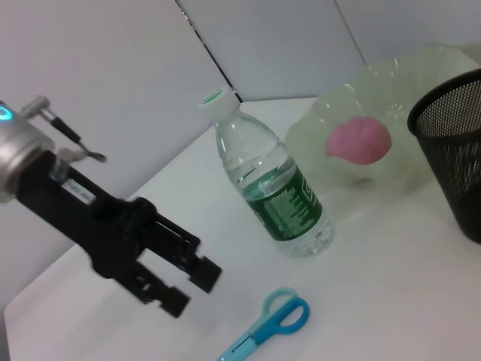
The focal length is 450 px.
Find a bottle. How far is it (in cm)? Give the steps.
Position in the image: (266, 176)
Endpoints: (212, 93), (315, 253)
Span in pixels = sqrt((315 - 212)^2 + (253 - 93)^2) = 190 px
True span ≈ 18.1 cm
Distance = focal length * true span / span in pixels = 450 * 18.1 / 190 = 42.9 cm
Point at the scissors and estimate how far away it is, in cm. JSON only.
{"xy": [266, 326], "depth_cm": 38.9}
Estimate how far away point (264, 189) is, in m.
0.404
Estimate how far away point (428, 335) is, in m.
0.308
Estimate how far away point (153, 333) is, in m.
0.489
